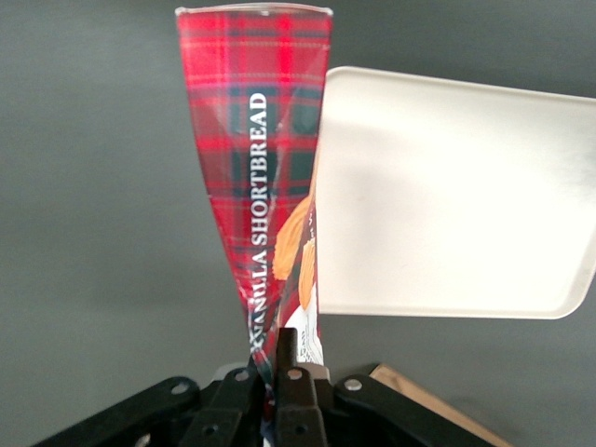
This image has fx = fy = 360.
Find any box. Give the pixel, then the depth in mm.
258,157, 96 millimeters
